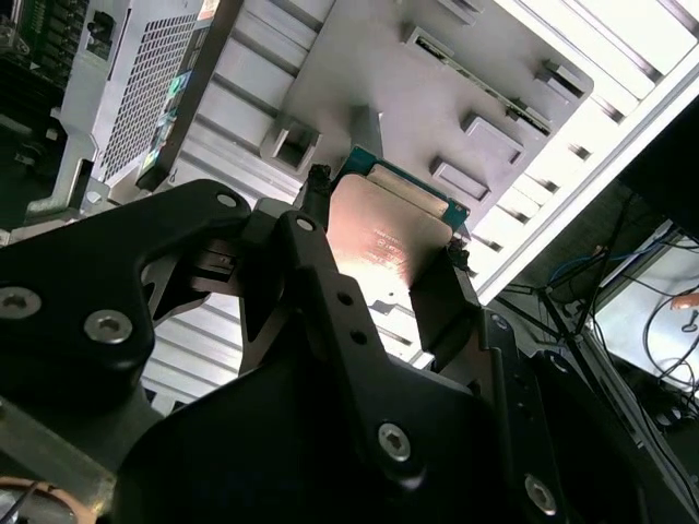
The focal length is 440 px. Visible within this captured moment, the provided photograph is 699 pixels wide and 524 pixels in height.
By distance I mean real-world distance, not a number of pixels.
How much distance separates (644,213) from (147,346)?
1607 millimetres

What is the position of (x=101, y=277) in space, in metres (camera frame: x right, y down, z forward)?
(-0.040, 0.003, 0.070)

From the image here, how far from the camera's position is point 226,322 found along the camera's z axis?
20.37 inches

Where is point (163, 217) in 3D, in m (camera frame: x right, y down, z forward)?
(-0.038, -0.009, 0.090)

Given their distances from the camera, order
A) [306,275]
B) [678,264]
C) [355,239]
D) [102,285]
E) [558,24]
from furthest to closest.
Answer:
[678,264] → [558,24] → [355,239] → [306,275] → [102,285]

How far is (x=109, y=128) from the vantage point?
24.2 cm

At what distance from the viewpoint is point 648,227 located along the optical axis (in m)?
1.37

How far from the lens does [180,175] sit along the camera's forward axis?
41.6 centimetres

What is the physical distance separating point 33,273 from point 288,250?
0.05 m

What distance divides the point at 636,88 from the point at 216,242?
409mm

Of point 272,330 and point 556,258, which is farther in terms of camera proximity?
point 556,258

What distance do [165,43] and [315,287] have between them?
246 mm

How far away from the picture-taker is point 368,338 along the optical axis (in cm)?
7.9

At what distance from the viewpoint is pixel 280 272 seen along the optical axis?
3.95 inches

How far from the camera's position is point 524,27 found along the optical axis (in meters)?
0.34

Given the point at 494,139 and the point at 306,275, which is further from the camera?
the point at 494,139

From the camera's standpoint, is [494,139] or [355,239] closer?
[355,239]

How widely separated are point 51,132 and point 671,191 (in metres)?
1.32

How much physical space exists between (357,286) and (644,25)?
390 millimetres

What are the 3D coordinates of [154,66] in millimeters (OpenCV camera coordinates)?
(-118, -118, 262)

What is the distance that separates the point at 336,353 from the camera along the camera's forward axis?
0.237ft

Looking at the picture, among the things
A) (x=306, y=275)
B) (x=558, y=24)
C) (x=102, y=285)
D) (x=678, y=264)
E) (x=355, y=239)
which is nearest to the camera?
(x=102, y=285)

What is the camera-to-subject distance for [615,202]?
4.406 feet
